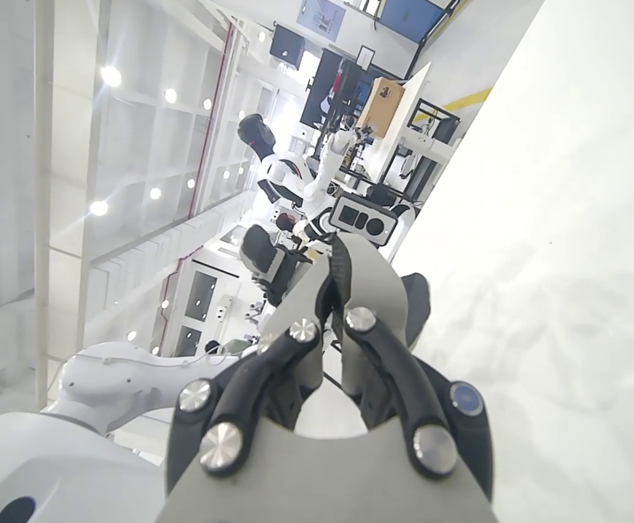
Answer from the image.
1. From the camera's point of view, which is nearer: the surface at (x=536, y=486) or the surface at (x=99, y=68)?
the surface at (x=536, y=486)
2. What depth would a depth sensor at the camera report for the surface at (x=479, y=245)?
0.3 m
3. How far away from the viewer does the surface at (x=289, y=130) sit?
5.3 m
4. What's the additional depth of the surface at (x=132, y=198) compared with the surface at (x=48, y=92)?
1.2 m
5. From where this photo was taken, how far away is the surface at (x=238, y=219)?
5.9 m
